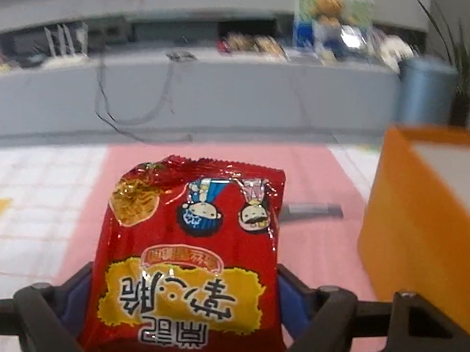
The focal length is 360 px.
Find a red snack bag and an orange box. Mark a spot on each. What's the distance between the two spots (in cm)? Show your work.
Red snack bag: pixel (185, 267), depth ≈ 11.1 cm
Orange box: pixel (459, 206), depth ≈ 13.2 cm
Difference across the image ≈ 12.7 cm
Depth difference = 13.2 - 11.1 = 2.1 cm
Total distance = √(difference across the image² + depth difference²) = √(12.7² + 2.1²) = 12.9 cm
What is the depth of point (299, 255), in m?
0.269
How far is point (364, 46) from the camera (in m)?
1.359
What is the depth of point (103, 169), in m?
0.405
